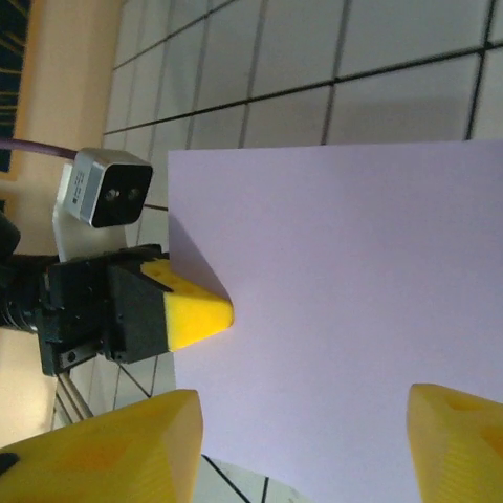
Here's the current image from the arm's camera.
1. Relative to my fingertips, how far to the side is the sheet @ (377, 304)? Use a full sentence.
Lining my fingers up with the sheet @ (377, 304) takes a sideways move of 4.0 cm right.
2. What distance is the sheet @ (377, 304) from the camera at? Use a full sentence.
Measured from the camera, the sheet @ (377, 304) is 20.7 cm away.
